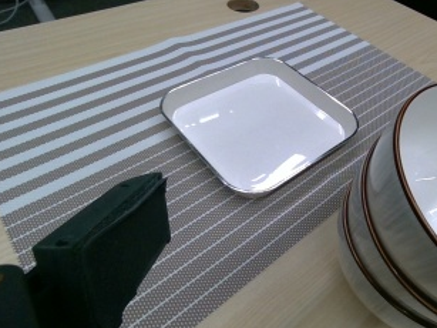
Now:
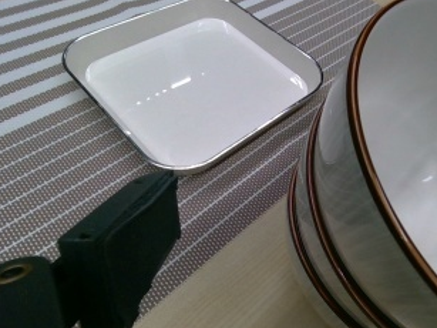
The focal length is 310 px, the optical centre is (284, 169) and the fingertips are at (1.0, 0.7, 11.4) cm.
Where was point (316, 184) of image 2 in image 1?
[368, 205]
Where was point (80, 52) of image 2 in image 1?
[172, 99]
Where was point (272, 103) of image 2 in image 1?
[318, 144]
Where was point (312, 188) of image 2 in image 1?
[366, 208]
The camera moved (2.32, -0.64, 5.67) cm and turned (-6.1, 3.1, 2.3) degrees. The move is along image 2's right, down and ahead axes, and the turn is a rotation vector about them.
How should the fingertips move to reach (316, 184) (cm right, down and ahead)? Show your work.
Match in image 1: (368, 205)
Lens distortion: small
With the camera's turn undone = (368, 205) rotated by (6.1, -3.1, -2.3) degrees = (350, 169)
Parallax in x = 350 - 316 = 34 px
Pixels from centre = 350 - 284 = 66 px
Depth = (focal length × move right - pixels from centre × move ahead) / parallax = (310 × 2.32 - 66 × 5.67) / 34 = (719.2 - 374.22) / 34 = 344.98 / 34 = 10.1 cm
Right of the camera = (x - centre x) × depth / focal length = (316 - 284) × 10.1 / 310 = 1.0 cm
Down from the camera = (y - centre y) × depth / focal length = (184 - 169) × 10.1 / 310 = 0.5 cm
From the fingertips = (right, down, depth) - fingertips = (1.0, 0.5, 10.1) - (1.0, 0.7, 11.4) = (0.0, -0.2, -1.3) cm
Between the fingers? yes
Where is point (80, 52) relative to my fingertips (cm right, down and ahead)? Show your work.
Match in image 1: (172, 99)
Lens distortion: small
With the camera's turn undone = (172, 99) rotated by (6.1, -3.1, -2.3) degrees = (145, 67)
Parallax in x = 145 - 80 = 65 px
Pixels from centre = 145 - 284 = -139 px
Depth = (focal length × move right - pixels from centre × move ahead) / parallax = (310 × 2.32 - (-139) × 5.67) / 65 = (719.2 - (-788.13)) / 65 = 1507.33 / 65 = 23.2 cm
Right of the camera ≈ -15.5 cm
Down from the camera ≈ -8.9 cm
From the fingertips = (right, down, depth) - fingertips = (-15.5, -8.9, 23.2) - (1.0, 0.7, 11.4) = (-16.5, -9.6, 11.8) cm
Between the fingers? no
